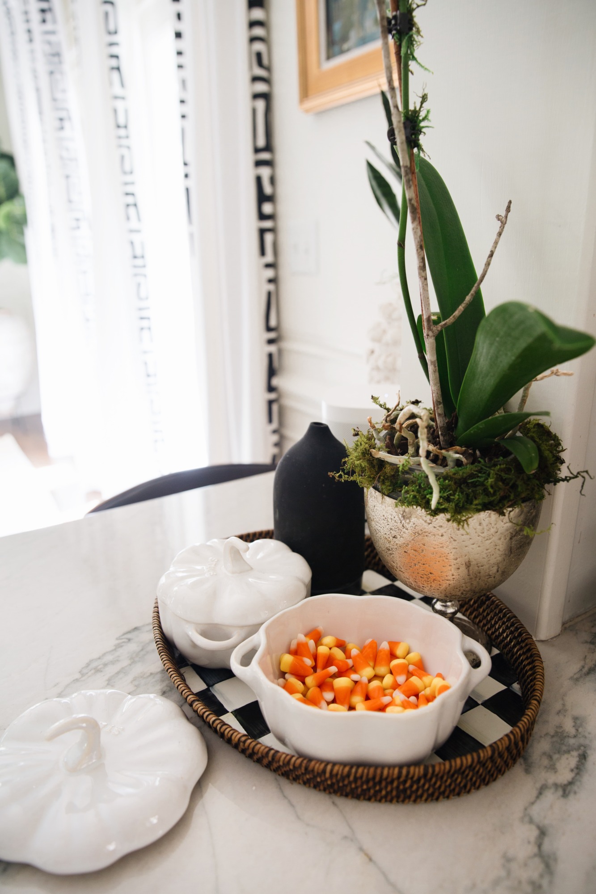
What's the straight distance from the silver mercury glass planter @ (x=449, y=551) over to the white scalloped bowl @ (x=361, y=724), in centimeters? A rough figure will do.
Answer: 18 cm.
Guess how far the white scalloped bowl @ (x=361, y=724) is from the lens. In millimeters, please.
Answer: 599 mm.
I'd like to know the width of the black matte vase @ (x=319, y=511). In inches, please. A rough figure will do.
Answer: 4 in.
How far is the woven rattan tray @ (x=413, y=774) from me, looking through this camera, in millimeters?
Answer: 600 mm.
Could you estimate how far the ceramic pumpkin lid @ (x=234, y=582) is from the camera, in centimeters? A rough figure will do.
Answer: 75 cm.
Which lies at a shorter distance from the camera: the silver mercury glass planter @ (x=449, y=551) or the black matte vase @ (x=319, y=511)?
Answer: The silver mercury glass planter.
